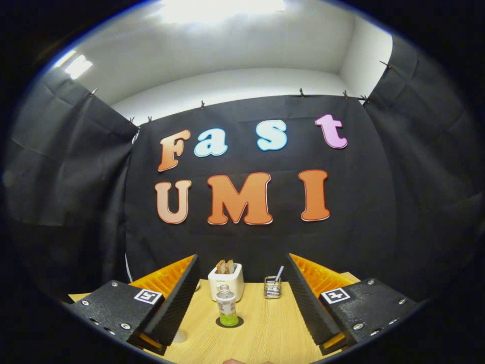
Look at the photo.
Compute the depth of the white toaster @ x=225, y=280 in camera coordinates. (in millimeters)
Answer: 505 mm or so.
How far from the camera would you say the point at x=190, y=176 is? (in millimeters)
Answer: Around 956 mm.
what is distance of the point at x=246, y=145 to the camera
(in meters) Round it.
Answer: I'd estimate 0.93 m.
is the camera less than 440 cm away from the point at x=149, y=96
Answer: yes
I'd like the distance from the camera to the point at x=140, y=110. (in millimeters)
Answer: I'd say 1997 mm.
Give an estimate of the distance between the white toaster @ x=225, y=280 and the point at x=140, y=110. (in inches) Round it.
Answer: It's about 107 in.
